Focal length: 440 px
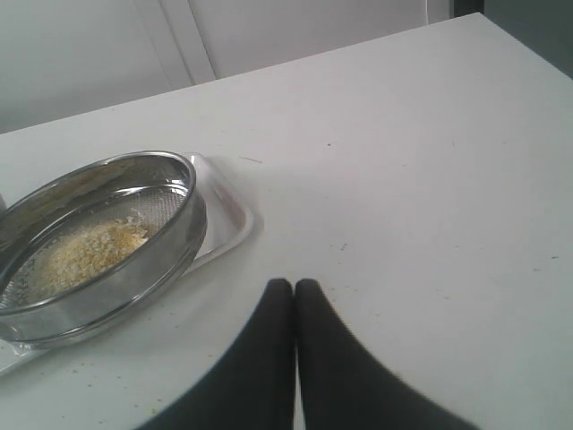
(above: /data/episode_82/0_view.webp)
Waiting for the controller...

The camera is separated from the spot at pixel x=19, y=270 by 41.5cm.
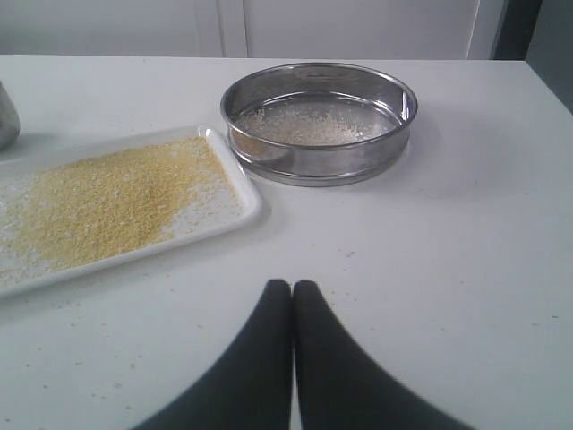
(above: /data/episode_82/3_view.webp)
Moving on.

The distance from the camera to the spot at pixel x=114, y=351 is 29.8cm.
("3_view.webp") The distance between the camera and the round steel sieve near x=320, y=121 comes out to 53.9cm.
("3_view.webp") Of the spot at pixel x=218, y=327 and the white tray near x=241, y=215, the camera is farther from the white tray near x=241, y=215.
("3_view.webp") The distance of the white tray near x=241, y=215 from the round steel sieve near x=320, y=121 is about 19.1cm.
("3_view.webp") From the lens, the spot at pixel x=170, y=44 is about 109.0cm away.
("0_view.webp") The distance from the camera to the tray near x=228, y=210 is 41.9cm.
